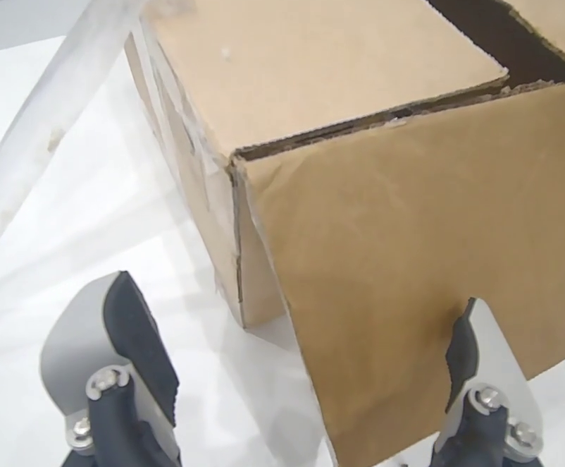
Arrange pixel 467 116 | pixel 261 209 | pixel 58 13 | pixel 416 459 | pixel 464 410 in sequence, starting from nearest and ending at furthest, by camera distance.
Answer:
pixel 464 410 → pixel 261 209 → pixel 467 116 → pixel 416 459 → pixel 58 13

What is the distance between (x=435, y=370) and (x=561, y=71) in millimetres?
169

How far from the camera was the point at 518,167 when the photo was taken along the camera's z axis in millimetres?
131

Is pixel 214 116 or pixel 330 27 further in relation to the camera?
pixel 330 27

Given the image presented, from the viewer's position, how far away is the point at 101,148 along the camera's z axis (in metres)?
0.316

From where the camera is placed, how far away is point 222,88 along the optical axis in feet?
0.396

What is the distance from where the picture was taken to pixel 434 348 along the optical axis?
0.126 m

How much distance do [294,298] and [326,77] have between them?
7.8 centimetres

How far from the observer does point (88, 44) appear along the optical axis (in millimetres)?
148

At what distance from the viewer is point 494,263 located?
130mm

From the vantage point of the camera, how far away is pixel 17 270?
9.71 inches

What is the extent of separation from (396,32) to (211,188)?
0.096m

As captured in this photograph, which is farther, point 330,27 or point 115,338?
point 330,27

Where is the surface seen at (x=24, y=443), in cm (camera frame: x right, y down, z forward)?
(-15.9, 12.7, 18.6)

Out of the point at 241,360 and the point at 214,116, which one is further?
the point at 241,360

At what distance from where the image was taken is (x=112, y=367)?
0.081 m

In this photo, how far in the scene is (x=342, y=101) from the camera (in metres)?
0.120

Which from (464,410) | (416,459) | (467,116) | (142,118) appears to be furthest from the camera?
(142,118)

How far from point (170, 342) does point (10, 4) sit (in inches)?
80.02

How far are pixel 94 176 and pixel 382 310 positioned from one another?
0.279 metres

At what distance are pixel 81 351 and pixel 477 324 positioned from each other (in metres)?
0.115

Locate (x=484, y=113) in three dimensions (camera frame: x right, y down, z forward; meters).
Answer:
(0.073, -0.043, 0.125)

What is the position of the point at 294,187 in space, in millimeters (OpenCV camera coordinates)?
(4, -13, 103)
